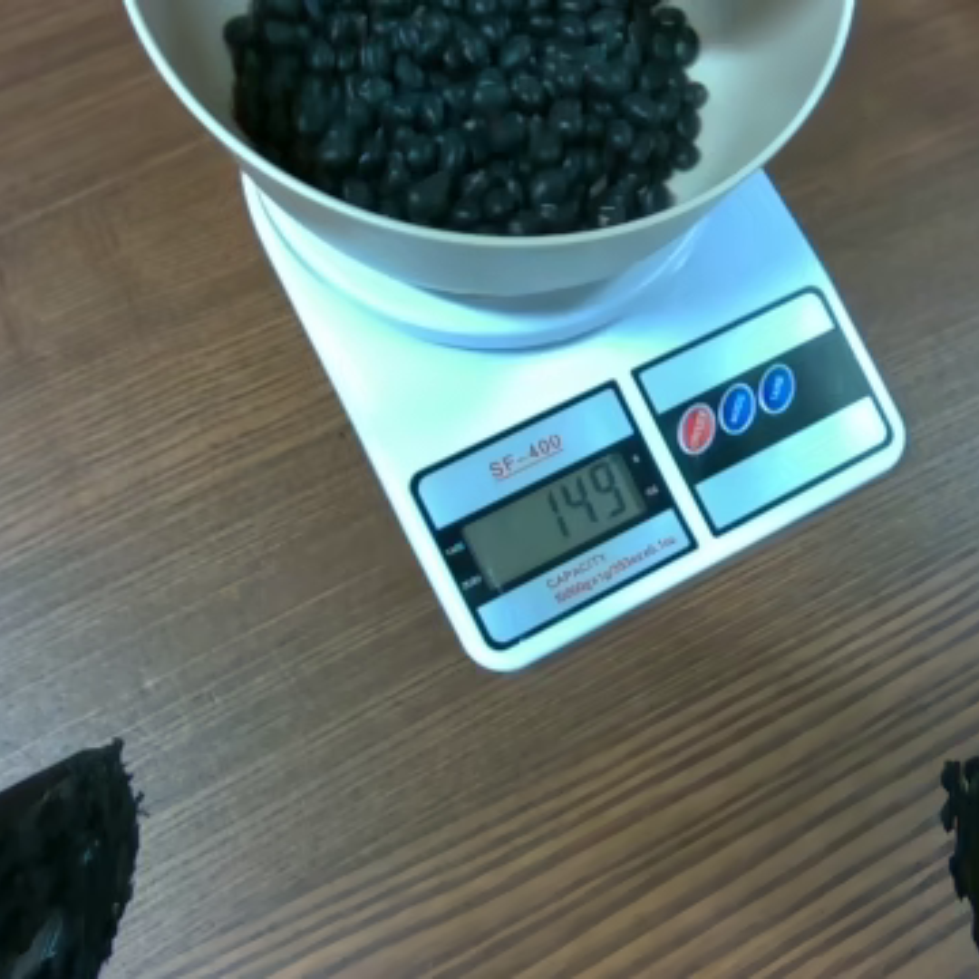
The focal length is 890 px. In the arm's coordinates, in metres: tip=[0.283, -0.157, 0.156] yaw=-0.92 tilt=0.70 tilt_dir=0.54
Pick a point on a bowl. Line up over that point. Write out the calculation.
Bowl: at (770, 39)
Going straight down, the gripper lands at: (512, 740)
Offset right in the image ≈ 0.062 m
Offset up in the image ≈ 0.183 m
Image right, in the arm's axes = (cos(yaw), sin(yaw)) = (cos(-0.92), sin(-0.92)) = (0.606, -0.796)
Image up, in the arm's axes = (-sin(yaw), cos(yaw)) = (0.796, 0.606)
Move = offset right × image right + offset up × image up = 0.062 × (0.606, -0.796) + 0.183 × (0.796, 0.606) = (0.183, 0.062) m
New position = tip + move = (0.283, -0.157) + (0.183, 0.062) = (0.466, -0.095) m
Length of the move = √(0.183² + 0.062²) = 0.193 m
Lined up before the move (within 0.02 m)? 0.193 ≥ 0.02, so no
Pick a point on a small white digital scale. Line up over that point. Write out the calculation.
Small white digital scale: at (591, 460)
Going straight down, the gripper lands at: (512, 740)
Offset right in the image ≈ 0.021 m
Offset up in the image ≈ 0.080 m
Image right, in the arm's axes = (cos(yaw), sin(yaw)) = (cos(-0.92), sin(-0.92)) = (0.606, -0.796)
Image up, in the arm's axes = (-sin(yaw), cos(yaw)) = (0.796, 0.606)
Move = offset right × image right + offset up × image up = 0.021 × (0.606, -0.796) + 0.080 × (0.796, 0.606) = (0.076, 0.032) m
New position = tip + move = (0.283, -0.157) + (0.076, 0.032) = (0.359, -0.125) m
Length of the move = √(0.076² + 0.032²) = 0.082 m
Lined up before the move (within 0.02 m)? 0.082 ≥ 0.02, so no
